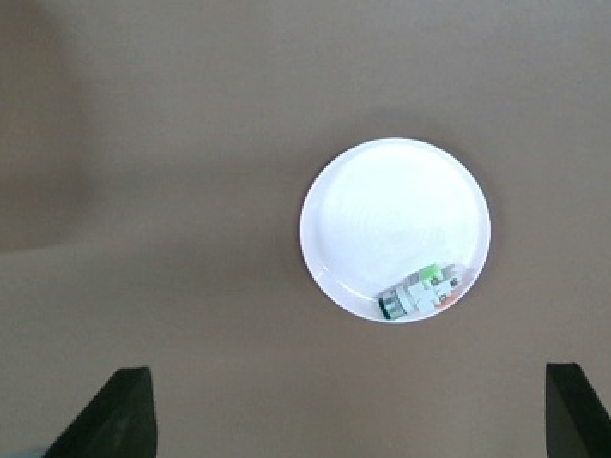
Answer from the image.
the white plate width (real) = 7.4 in
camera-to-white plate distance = 25.6 in
